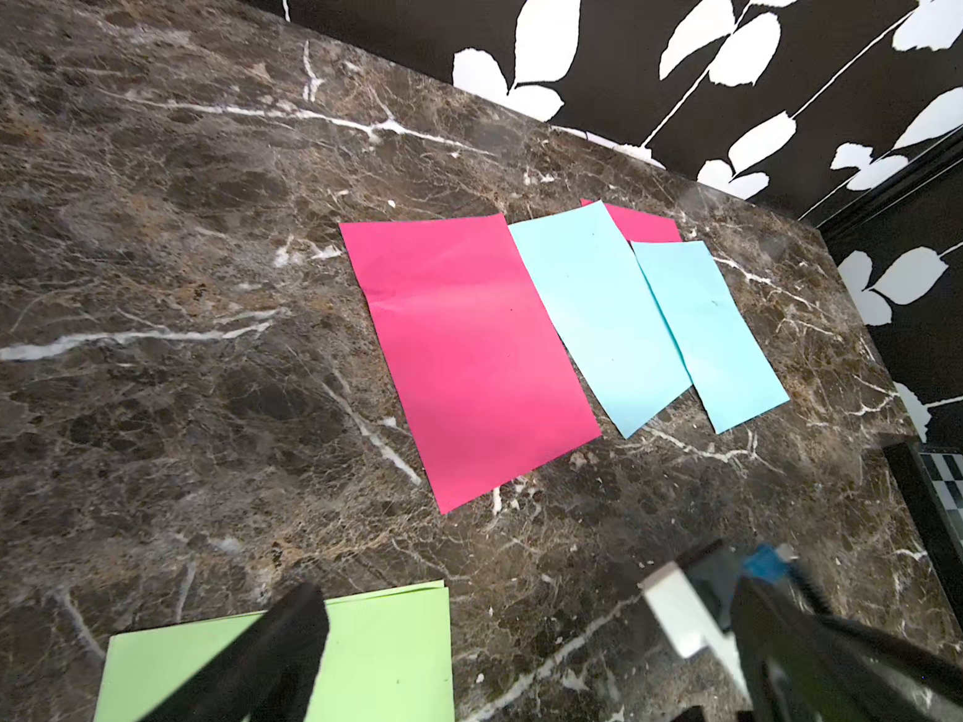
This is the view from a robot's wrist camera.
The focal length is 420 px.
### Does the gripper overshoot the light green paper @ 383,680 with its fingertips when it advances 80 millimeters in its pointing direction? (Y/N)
Y.

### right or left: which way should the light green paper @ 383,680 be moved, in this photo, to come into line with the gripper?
right

